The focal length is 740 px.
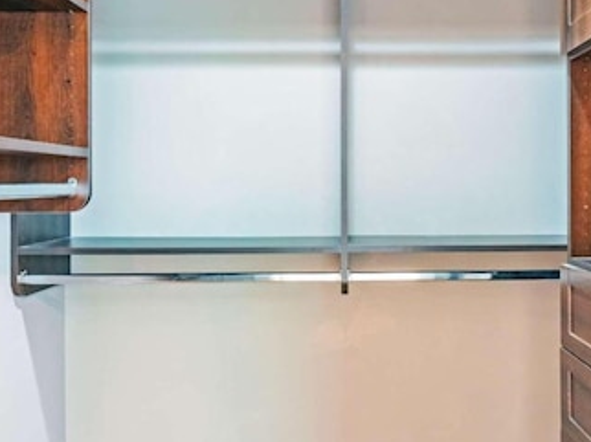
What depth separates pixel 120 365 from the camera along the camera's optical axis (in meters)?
2.41

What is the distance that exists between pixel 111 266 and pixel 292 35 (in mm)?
921

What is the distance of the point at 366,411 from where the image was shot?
93.2 inches

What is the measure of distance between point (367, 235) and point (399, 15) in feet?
2.29

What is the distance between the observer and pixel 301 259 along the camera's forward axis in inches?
92.8

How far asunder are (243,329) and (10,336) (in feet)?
2.17

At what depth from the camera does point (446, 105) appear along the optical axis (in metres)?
2.28

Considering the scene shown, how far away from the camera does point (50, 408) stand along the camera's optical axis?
233cm

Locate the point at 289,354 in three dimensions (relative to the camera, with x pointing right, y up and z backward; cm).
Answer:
(-2, -42, -237)

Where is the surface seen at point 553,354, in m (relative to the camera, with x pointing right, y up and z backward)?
(0.82, -0.43, -2.29)

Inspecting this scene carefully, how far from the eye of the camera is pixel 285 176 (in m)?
2.33

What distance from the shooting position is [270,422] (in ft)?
7.83

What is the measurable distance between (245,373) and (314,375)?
0.22 m

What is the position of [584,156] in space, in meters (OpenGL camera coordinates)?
(0.62, 0.14, -1.52)

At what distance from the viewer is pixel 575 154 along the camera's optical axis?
1.53 meters

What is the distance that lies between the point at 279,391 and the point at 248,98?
0.93 meters

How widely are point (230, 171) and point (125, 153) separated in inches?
12.9

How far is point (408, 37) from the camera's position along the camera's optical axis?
228 cm
